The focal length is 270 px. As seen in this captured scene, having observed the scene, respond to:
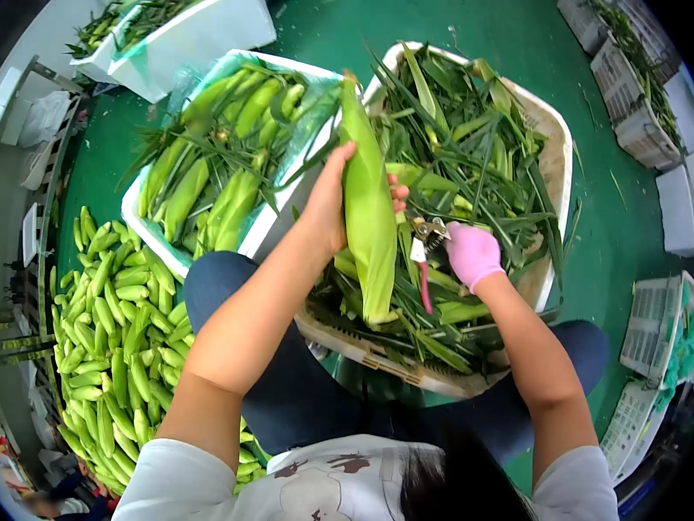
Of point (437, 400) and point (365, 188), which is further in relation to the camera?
point (437, 400)

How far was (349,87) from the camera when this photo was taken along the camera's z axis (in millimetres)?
309

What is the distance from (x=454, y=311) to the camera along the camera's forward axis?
1.529 ft

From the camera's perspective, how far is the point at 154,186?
557 mm

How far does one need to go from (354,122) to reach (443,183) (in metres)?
0.273

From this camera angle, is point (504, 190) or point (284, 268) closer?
point (284, 268)

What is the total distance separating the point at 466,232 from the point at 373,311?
0.736 feet

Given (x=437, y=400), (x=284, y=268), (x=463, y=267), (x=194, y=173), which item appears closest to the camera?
(x=284, y=268)

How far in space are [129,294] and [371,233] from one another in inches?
37.79

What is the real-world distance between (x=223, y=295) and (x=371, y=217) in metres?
0.210

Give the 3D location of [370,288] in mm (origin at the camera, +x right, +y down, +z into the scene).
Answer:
(25, 30, 289)

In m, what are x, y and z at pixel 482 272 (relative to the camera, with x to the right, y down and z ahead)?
(0.204, 0.019, 0.364)

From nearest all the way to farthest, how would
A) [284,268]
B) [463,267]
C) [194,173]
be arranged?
[284,268], [463,267], [194,173]

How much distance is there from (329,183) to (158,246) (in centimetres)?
50.8

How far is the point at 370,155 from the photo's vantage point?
0.296 metres

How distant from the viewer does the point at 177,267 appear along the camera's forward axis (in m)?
0.517

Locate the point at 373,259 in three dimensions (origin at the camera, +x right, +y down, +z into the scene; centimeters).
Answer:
(2.8, -0.1, 28.7)

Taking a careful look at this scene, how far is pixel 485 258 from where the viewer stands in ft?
1.208

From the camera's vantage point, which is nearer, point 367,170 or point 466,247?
point 367,170

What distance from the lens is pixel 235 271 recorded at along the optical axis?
335mm

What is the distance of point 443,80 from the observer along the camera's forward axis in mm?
454

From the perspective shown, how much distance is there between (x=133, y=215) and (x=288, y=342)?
0.575 m

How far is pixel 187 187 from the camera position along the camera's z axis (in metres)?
0.540
